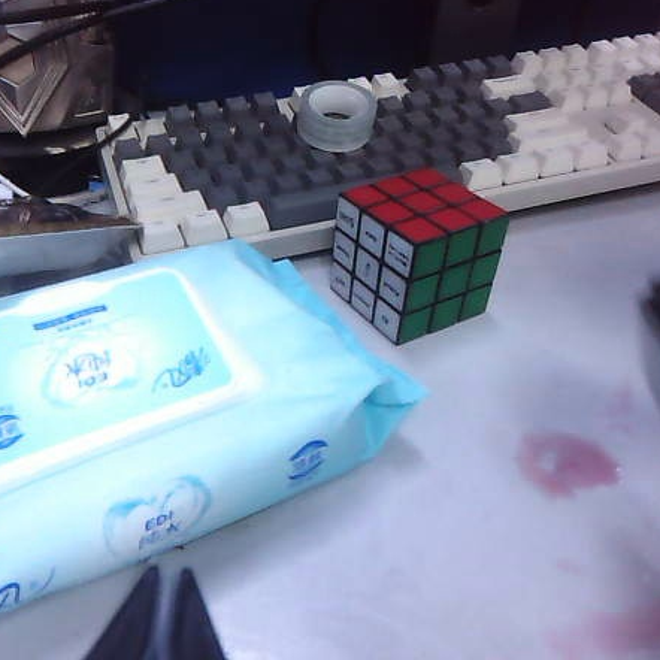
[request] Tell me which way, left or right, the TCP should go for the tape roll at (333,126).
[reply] right
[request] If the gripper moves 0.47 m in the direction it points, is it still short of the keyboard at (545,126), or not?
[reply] no
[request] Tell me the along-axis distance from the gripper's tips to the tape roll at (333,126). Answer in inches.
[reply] about 12.9 in
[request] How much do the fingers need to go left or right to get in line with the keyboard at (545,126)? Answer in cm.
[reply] right 19.4 cm
